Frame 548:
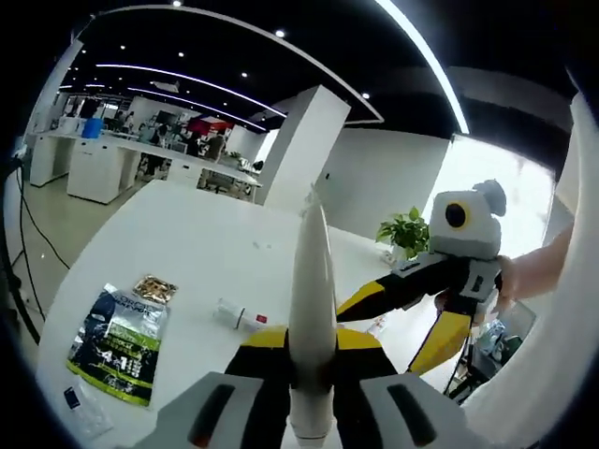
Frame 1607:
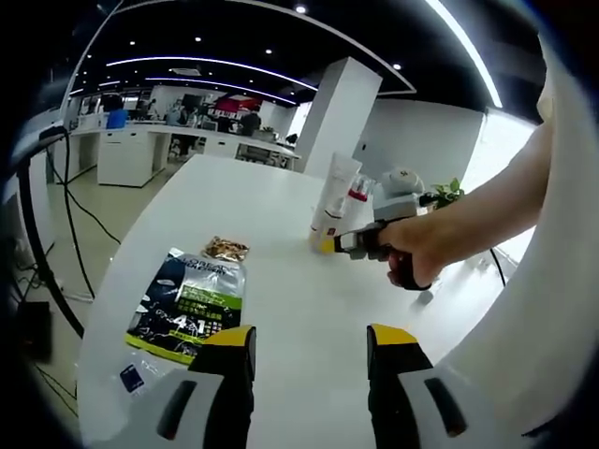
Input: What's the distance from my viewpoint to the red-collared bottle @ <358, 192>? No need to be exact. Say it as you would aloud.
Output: thirty-seven centimetres
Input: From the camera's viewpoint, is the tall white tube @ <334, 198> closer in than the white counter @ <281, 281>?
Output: no
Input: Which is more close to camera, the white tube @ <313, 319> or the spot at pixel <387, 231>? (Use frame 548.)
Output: the white tube @ <313, 319>
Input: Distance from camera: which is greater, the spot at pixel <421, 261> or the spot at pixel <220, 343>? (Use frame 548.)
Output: the spot at pixel <220, 343>
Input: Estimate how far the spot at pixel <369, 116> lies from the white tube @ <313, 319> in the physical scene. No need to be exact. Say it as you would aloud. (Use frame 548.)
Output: three hundred eighty-three centimetres
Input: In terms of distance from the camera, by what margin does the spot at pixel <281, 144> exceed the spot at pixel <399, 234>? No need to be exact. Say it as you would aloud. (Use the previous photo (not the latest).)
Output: one hundred sixty-eight centimetres
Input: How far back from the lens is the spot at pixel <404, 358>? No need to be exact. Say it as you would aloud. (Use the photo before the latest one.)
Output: thirty-one centimetres
